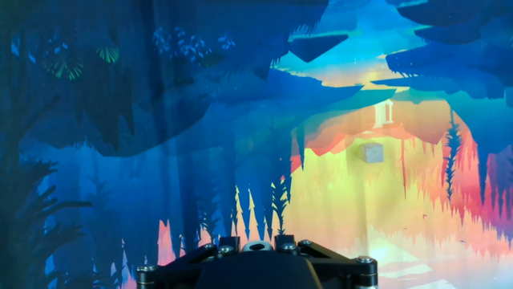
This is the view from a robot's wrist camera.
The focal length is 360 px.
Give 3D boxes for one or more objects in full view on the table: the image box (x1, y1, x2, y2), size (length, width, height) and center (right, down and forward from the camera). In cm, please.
1. gray cube: [361, 143, 384, 163]; [2.6, 2.2, 2.1]; [15.0, 0.9, 47.2] cm

